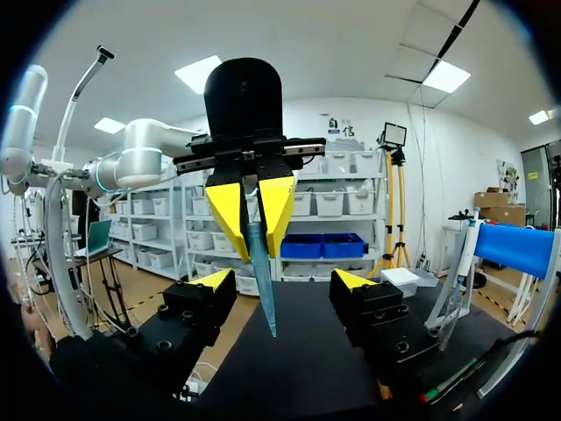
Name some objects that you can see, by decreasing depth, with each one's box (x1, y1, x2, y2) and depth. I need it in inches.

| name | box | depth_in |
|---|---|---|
| white storage bin | [132, 224, 157, 241] | 89.4 |
| white storage bin | [132, 199, 154, 215] | 89.0 |
| white storage bin | [149, 251, 173, 268] | 88.5 |
| white storage bin | [192, 196, 211, 216] | 84.0 |
| white storage bin | [195, 261, 215, 277] | 83.4 |
| white storage bin | [187, 231, 213, 250] | 80.8 |
| white storage bin | [210, 232, 235, 253] | 79.9 |
| white storage bin | [325, 152, 351, 174] | 71.8 |
| white storage bin | [236, 275, 259, 296] | 71.3 |
| white storage bin | [292, 192, 311, 216] | 71.0 |
| blue plastic bin | [280, 234, 323, 259] | 70.8 |
| white storage bin | [352, 151, 379, 175] | 68.9 |
| white storage bin | [314, 192, 344, 217] | 68.5 |
| blue plastic bin | [323, 233, 365, 258] | 67.4 |
| white storage bin | [347, 190, 374, 215] | 66.9 |
| white storage bin | [380, 268, 419, 298] | 19.1 |

